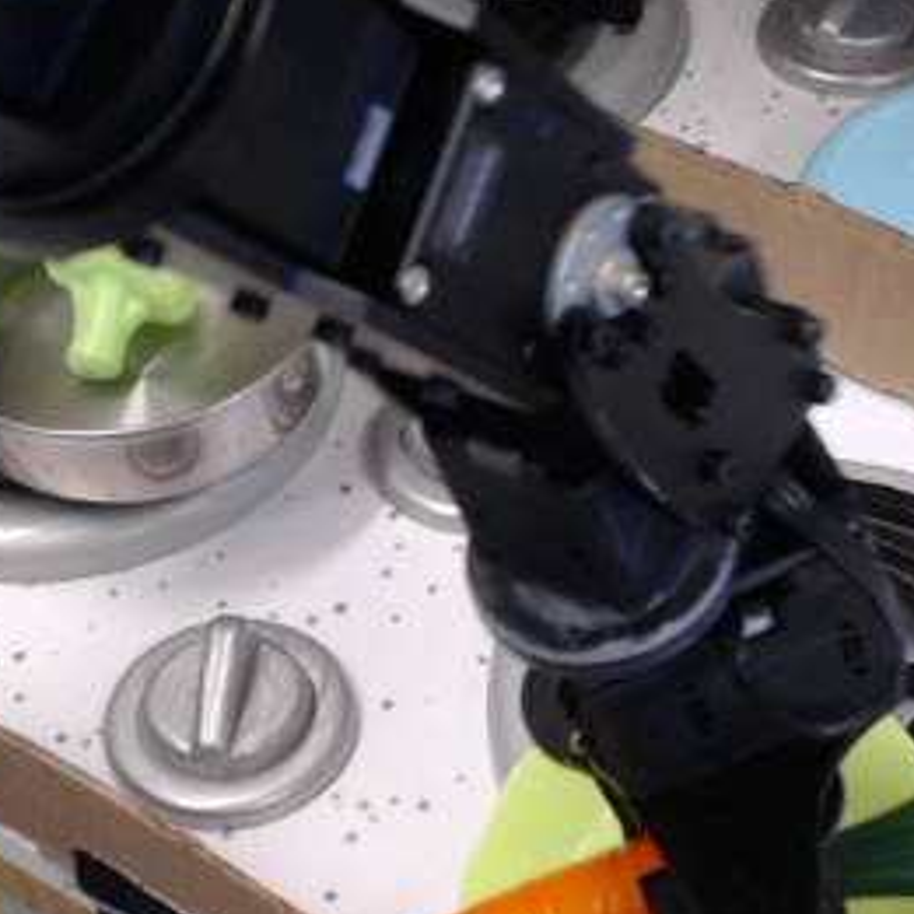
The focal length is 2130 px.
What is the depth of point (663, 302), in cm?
24.8
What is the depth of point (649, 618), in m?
0.288
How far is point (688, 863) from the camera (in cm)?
31.7
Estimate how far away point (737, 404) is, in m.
0.271
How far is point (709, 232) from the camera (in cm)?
28.5
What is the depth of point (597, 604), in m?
0.289
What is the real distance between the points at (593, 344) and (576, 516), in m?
0.039
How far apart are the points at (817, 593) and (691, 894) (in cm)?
5.0
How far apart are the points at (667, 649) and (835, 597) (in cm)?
2.8
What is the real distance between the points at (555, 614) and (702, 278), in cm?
6.1
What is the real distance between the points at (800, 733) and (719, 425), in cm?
7.2
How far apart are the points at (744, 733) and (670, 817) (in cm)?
1.8
